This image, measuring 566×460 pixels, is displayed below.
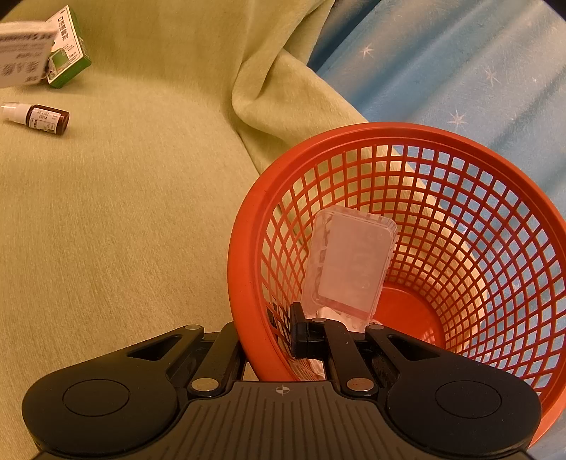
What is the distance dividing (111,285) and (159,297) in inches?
1.45

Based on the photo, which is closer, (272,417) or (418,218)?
(272,417)

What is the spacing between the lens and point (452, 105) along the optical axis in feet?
1.183

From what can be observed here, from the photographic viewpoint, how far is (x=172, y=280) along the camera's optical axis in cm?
18.6

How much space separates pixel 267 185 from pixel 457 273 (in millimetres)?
204

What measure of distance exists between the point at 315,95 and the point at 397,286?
0.336 metres

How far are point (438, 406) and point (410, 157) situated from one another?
209mm

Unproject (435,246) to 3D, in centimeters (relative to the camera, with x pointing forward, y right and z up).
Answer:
(23.1, 14.6, 0.7)

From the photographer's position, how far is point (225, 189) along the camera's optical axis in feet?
1.020

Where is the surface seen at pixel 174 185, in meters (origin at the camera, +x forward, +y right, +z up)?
(0.252, -0.119, 0.071)

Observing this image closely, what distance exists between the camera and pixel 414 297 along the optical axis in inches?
10.30

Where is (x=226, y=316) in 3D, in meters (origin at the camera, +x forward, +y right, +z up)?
(0.201, -0.048, -0.050)

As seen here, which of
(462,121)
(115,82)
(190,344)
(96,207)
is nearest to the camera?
(190,344)

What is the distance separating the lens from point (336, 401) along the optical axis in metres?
0.052

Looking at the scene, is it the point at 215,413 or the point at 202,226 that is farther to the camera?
the point at 202,226

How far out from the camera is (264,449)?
38 millimetres

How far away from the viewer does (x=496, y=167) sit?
0.144 meters

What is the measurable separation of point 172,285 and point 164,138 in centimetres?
21.7

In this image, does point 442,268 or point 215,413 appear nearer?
point 215,413

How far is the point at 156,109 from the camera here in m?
0.321

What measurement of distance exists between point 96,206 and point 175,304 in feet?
0.349

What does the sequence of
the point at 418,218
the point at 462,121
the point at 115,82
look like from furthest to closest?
the point at 462,121 > the point at 115,82 > the point at 418,218

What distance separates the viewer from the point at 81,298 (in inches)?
5.01
